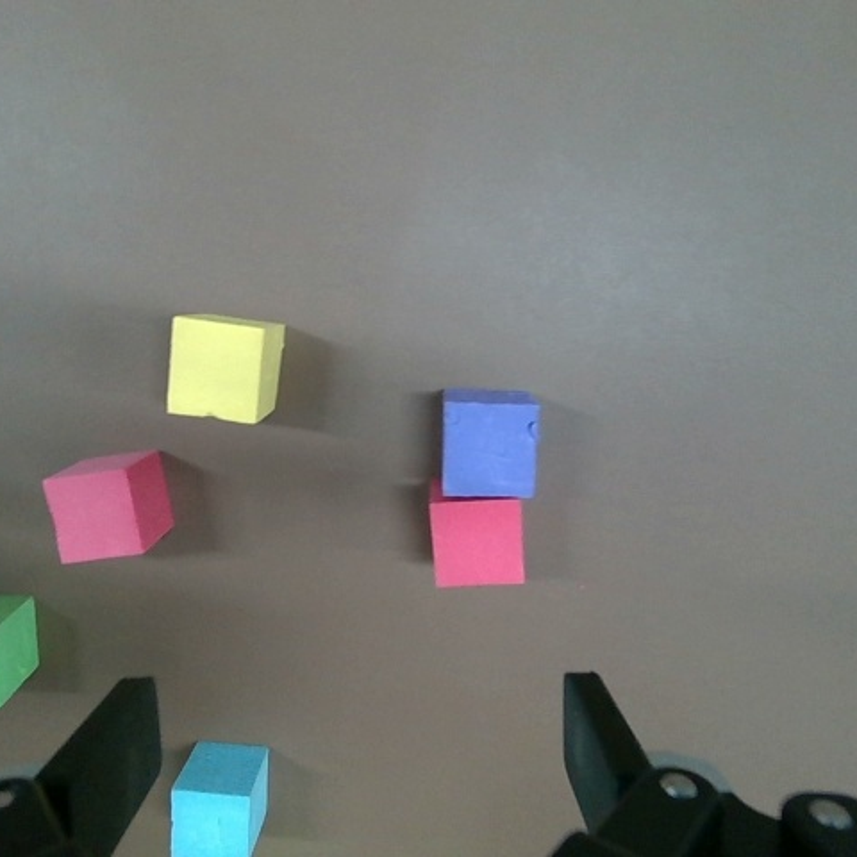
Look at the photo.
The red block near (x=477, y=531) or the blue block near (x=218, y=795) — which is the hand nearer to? The red block
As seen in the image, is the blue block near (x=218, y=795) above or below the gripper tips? Below
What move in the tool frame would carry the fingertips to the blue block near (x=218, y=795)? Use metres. 0.124 m left, then 0.242 m down, then 0.310 m forward
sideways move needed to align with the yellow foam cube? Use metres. 0.103 m left
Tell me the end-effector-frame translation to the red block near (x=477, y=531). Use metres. 0.059 m right, then 0.038 m down, then 0.281 m forward
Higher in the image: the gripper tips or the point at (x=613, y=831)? The gripper tips
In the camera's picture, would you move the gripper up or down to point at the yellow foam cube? Up
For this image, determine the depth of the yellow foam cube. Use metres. 0.434 m
